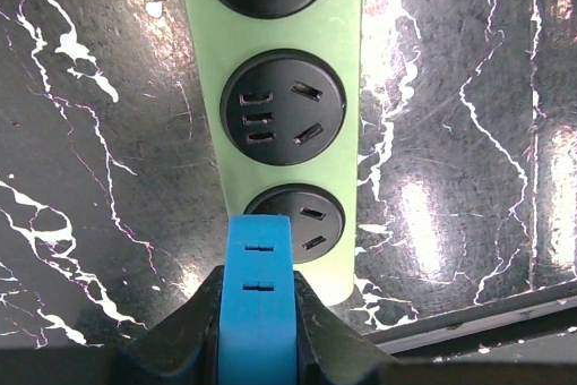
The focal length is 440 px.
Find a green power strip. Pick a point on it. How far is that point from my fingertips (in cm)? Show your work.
Where the fingertips would meet: at (262, 273), depth ~ 14.9 cm
Green power strip: at (227, 39), depth ~ 11.6 cm
Forward = object depth - fingertip depth = 11.6 - 14.9 = -3.3 cm
Right of the fingertips ~ -0.9 cm
Down from the fingertips ~ -6.6 cm
Total distance = sqrt(forward**2 + right**2 + down**2) = sqrt((-3.3)**2 + (-0.9)**2 + (-6.6)**2) = 7.4 cm
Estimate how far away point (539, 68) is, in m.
0.153
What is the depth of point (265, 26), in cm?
11.4
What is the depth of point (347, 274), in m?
0.177
